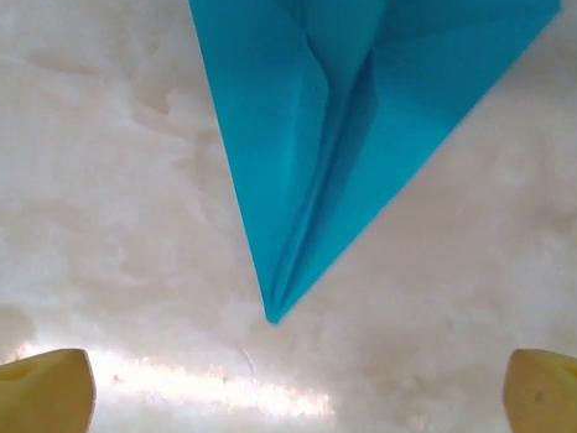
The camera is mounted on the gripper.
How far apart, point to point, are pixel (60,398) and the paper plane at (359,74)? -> 11.5cm
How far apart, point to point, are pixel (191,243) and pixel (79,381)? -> 8.9cm
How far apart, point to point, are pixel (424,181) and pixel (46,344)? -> 15.3cm
